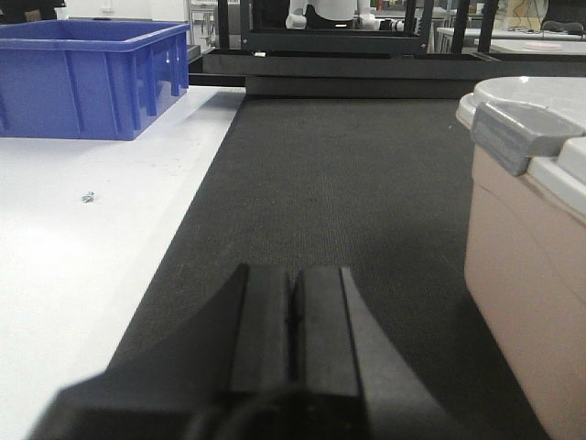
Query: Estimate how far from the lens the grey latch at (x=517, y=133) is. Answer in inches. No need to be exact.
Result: The grey latch at (x=517, y=133) sits about 9 in away.
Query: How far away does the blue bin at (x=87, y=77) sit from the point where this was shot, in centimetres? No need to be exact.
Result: Close to 70 cm.
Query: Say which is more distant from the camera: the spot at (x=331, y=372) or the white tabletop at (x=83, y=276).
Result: Probably the white tabletop at (x=83, y=276).
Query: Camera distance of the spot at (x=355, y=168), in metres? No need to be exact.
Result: It's about 0.61 m away.
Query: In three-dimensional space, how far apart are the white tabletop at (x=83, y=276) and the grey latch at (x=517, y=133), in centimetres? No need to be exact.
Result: 35 cm
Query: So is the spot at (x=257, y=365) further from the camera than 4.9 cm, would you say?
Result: Yes
